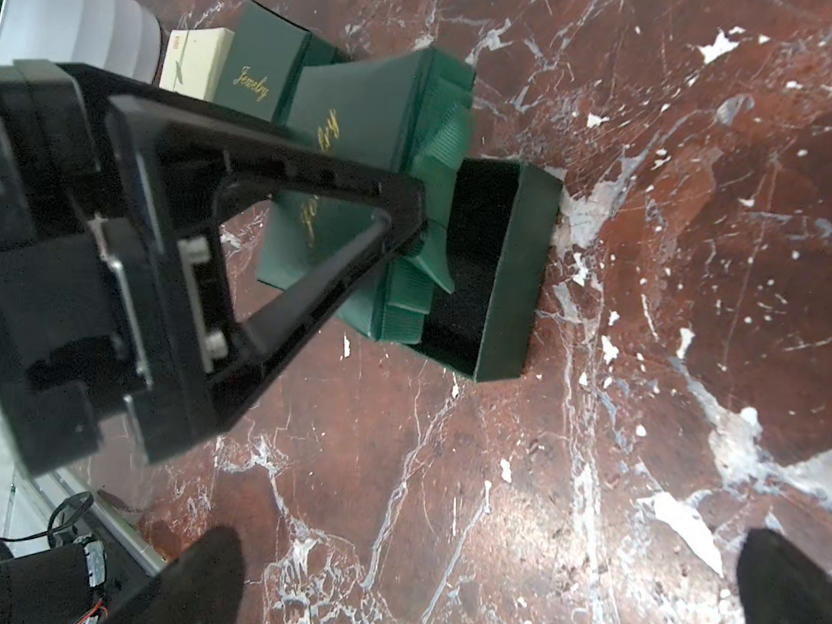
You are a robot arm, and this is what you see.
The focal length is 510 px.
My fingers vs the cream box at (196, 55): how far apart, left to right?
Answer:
left 209 mm
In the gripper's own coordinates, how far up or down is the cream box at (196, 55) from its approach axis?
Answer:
up 48 mm
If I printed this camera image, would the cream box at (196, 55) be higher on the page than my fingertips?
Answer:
yes
